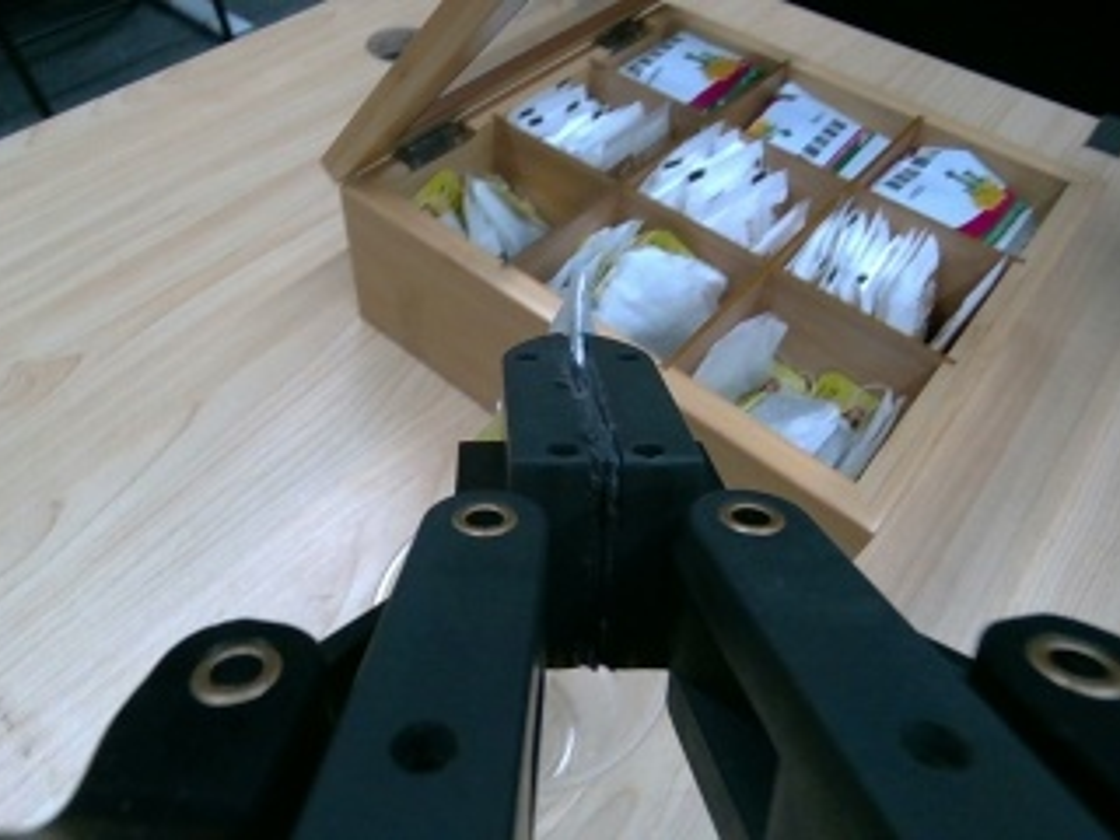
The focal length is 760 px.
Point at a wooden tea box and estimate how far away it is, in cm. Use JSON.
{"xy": [876, 159], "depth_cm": 32.5}
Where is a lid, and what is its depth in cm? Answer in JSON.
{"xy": [453, 57], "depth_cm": 22.5}
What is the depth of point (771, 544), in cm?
7.5
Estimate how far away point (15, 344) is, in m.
0.340
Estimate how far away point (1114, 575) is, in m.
0.291
